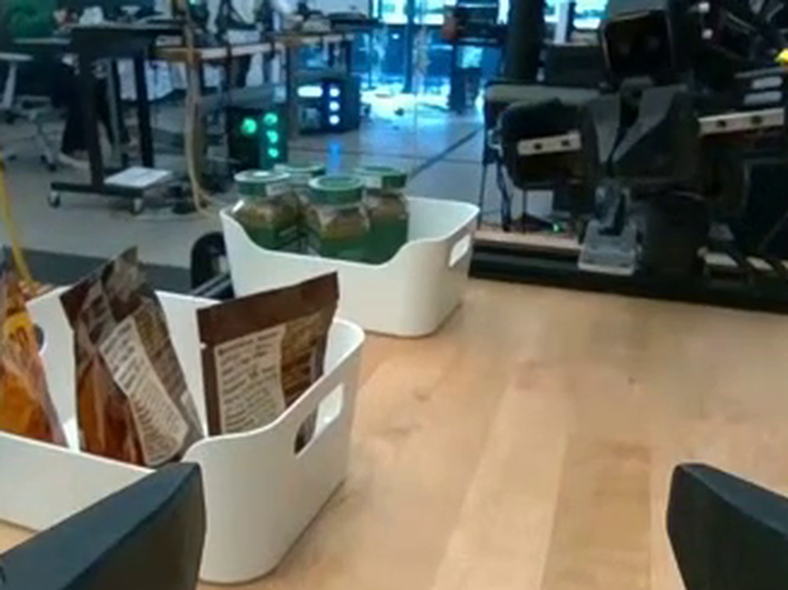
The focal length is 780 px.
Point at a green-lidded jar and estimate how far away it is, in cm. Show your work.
Location: (340, 242)
Edges: (339, 177), (339, 258)
Span in pixels = 258 - 177 = 81 px
True span: about 6.7 cm
Distance from the camera = focal length * true span / span in pixels = 780 * 6.7 / 81 = 64.5 cm
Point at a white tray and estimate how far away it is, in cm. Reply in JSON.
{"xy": [30, 482], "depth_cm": 36.0}
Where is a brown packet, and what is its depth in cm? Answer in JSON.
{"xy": [136, 422], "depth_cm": 33.1}
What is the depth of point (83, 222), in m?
4.263
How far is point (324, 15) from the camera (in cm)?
474.4
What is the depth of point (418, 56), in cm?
481.1
